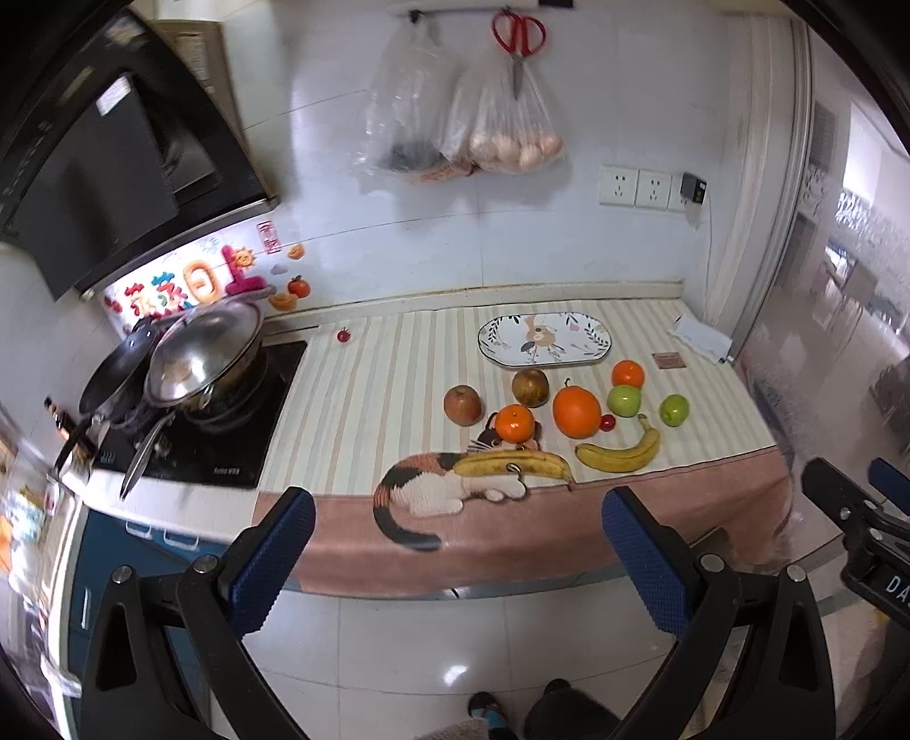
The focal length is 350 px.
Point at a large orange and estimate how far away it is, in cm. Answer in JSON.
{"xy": [576, 411], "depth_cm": 53.0}
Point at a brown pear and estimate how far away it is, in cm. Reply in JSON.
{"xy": [530, 387], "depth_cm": 58.8}
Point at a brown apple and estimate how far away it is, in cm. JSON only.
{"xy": [462, 405], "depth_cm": 57.4}
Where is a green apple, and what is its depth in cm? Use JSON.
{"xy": [624, 400], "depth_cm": 56.0}
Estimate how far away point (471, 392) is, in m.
0.582
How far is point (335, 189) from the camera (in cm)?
61.0
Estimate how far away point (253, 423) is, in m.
0.645
